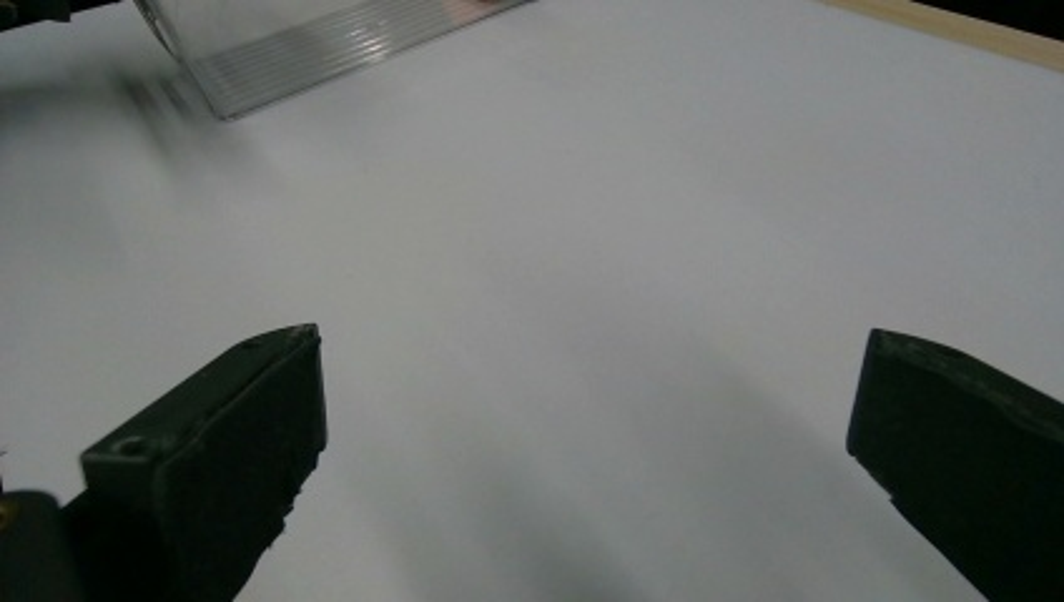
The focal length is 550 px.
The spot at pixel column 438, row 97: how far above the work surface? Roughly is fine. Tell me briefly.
It's 0 inches up.
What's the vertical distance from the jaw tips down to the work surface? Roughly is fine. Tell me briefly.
The drop is 3 inches.
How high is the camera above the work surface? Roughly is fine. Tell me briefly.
The camera is at 6 inches.
